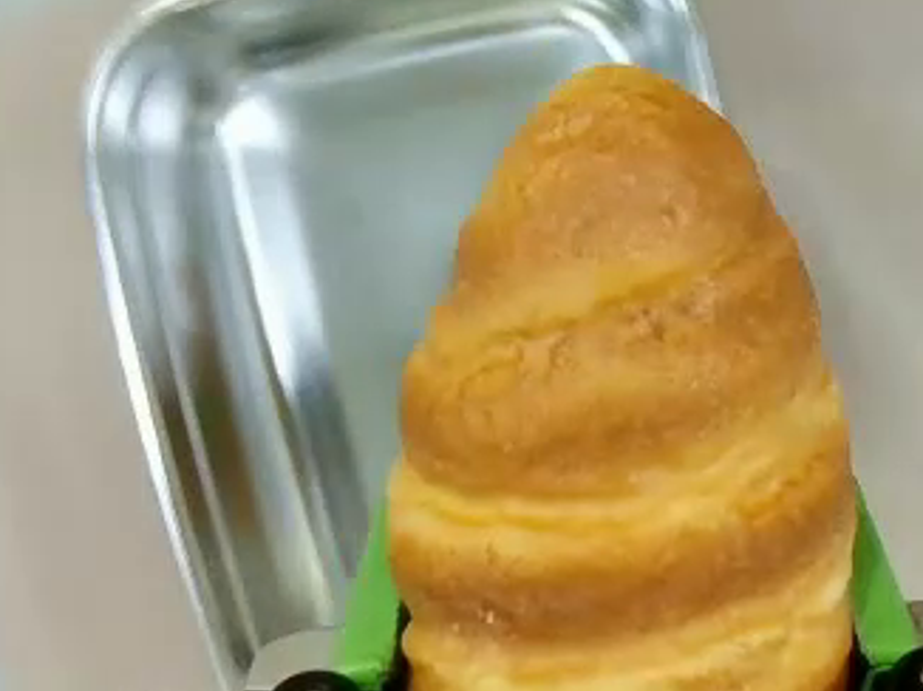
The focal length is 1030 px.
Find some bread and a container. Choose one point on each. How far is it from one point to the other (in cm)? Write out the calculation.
Bread: pixel (621, 491), depth ≈ 9.9 cm
Container: pixel (281, 230), depth ≈ 24.9 cm
Offset in the image plane ≈ 8.0 cm
Depth offset = 24.9 − 9.9 = 15.0 cm
Distance = √(offset in the image plane² + depth offset²) = √(8.0² + 15.0²) = 17.0 cm
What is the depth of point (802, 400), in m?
0.10
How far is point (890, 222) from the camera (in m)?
0.25
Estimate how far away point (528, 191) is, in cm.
10.5
